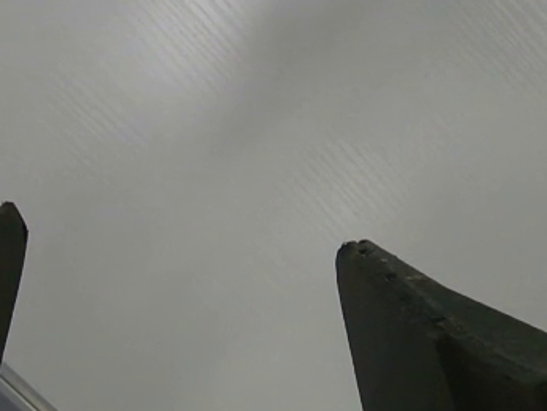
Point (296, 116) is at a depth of 32 centimetres.
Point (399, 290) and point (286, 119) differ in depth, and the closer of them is point (399, 290).
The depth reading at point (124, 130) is 34 centimetres.
